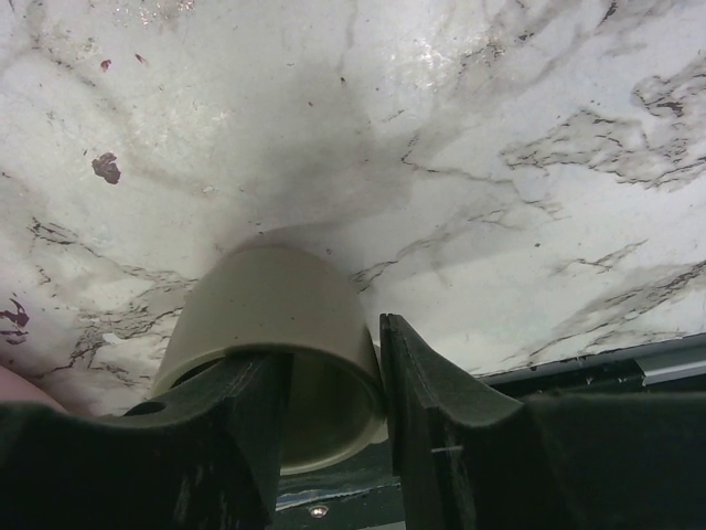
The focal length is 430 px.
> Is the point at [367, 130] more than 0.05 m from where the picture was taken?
Yes
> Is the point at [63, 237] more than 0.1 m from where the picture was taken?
Yes
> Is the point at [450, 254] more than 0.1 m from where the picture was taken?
Yes
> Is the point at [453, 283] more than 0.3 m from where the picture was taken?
No
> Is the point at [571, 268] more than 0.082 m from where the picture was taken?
Yes
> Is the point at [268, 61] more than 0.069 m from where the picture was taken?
Yes
